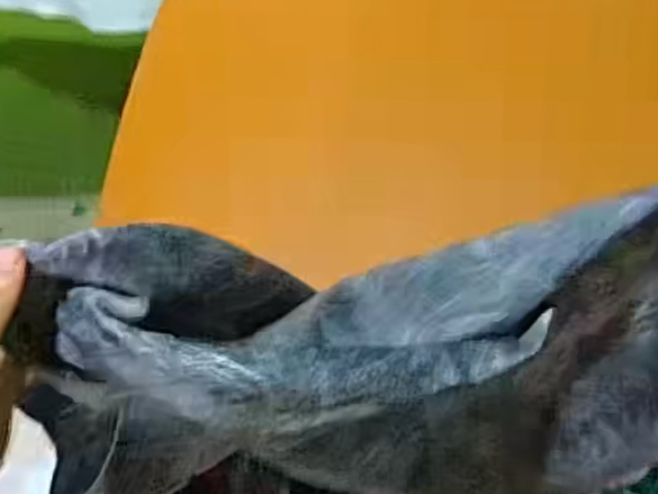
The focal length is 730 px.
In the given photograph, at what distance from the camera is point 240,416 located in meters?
0.403

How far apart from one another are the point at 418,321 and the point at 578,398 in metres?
0.195

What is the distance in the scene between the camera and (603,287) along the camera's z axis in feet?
1.585

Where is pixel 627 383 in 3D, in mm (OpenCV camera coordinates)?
(225, 103, 526)

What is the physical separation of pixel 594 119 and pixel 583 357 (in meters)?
0.433

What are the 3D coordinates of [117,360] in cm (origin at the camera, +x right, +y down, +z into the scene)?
(-10.7, 5.8, 38.5)

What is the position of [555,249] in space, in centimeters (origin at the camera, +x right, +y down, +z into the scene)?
(13.8, 0.1, 43.3)

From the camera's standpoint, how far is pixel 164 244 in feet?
1.350

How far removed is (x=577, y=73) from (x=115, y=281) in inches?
28.74

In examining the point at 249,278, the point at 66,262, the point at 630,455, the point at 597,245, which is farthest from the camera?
the point at 630,455

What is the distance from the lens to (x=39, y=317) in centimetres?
39.4

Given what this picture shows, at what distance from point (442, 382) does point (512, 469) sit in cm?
35.7

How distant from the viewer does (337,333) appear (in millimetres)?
484

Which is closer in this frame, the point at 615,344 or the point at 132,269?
the point at 132,269

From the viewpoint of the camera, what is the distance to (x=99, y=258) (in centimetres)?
37.4

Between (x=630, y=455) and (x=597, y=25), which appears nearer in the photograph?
(x=630, y=455)

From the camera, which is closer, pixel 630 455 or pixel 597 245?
pixel 597 245

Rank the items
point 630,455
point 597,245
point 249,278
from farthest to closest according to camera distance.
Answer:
1. point 630,455
2. point 249,278
3. point 597,245

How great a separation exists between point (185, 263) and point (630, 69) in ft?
2.210

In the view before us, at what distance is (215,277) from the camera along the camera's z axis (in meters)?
0.452

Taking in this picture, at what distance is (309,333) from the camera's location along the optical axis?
0.478 metres

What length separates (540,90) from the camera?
0.909 m

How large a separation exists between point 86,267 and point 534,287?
249mm
